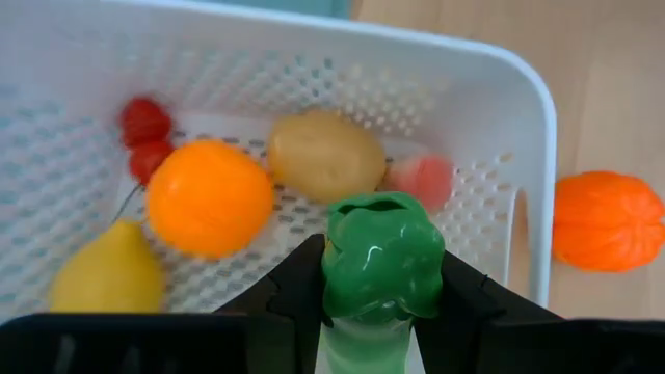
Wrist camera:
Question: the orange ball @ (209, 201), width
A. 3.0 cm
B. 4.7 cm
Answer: B. 4.7 cm

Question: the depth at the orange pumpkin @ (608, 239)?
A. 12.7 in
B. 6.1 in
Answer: B. 6.1 in

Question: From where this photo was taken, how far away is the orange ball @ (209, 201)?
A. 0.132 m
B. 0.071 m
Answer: A. 0.132 m

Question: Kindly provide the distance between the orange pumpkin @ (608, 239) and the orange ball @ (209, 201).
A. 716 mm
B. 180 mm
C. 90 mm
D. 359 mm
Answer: B. 180 mm

